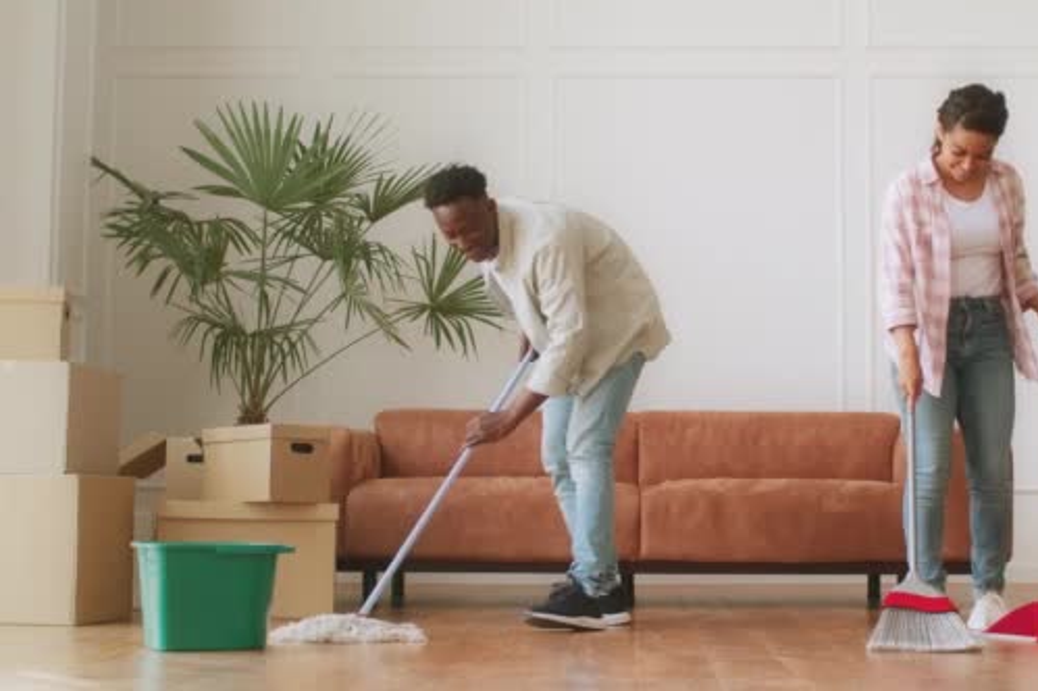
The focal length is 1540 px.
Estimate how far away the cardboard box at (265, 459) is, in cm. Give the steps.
Edge pixels: (201, 464), (331, 464)
Physical size: about 32.5 cm
Size in pixels = 331 - 201 = 130 px
Depth = focal length * physical size / size in pixels = 1540 * 32.5 / 130 = 385.0 cm
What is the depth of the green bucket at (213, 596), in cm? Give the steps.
Edge pixels: (133, 551), (294, 551)
Physical size: about 29.5 cm
Size in pixels = 294 - 133 = 161 px
Depth = focal length * physical size / size in pixels = 1540 * 29.5 / 161 = 282.2 cm
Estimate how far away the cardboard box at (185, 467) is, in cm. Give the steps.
Edge pixels: (183, 436), (183, 499)
Physical size: about 17.2 cm
Size in pixels = 499 - 436 = 63 px
Depth = focal length * physical size / size in pixels = 1540 * 17.2 / 63 = 420.4 cm
